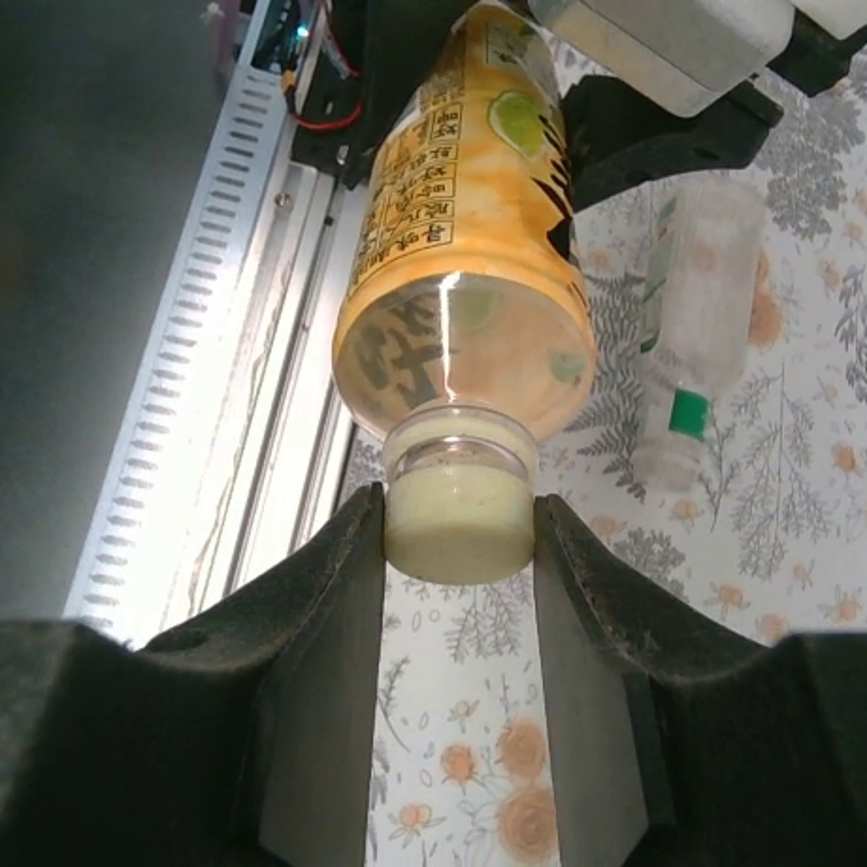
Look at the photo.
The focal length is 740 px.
the white cap located at (x=460, y=462) est. width: 28 mm
the white cap located at (x=460, y=462) camera distance: 142 mm
